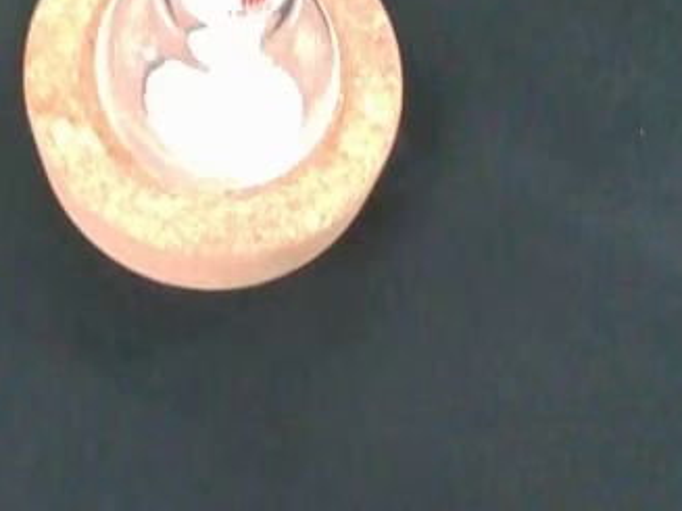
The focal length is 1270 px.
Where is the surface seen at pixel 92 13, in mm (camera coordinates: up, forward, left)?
(50, 268, 51)

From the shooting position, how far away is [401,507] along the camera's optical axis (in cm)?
28.2

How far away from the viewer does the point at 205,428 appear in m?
0.28

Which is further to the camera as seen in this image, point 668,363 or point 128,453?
point 668,363

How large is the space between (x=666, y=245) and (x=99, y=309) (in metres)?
0.13

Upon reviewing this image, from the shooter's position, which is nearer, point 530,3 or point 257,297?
point 257,297

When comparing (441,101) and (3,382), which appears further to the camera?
(441,101)

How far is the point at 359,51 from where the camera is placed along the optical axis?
276mm

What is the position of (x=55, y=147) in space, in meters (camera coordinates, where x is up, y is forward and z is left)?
(0.022, 0.261, 0.058)

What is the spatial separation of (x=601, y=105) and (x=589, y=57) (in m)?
0.01

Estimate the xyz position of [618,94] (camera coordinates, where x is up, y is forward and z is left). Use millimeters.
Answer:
(38, 313, -66)

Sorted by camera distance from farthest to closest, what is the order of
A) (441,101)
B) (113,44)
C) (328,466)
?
(441,101) → (328,466) → (113,44)

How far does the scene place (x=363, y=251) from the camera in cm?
29.5

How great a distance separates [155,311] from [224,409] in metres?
0.03

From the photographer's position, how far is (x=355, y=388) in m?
0.29

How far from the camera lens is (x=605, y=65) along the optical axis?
0.31 meters

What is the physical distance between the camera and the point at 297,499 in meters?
0.28

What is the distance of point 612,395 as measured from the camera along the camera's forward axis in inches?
11.61

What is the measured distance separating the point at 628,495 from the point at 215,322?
0.10 m

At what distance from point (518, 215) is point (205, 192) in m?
0.08

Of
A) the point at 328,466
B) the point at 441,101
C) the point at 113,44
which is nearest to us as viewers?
the point at 113,44

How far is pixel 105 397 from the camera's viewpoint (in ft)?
0.91
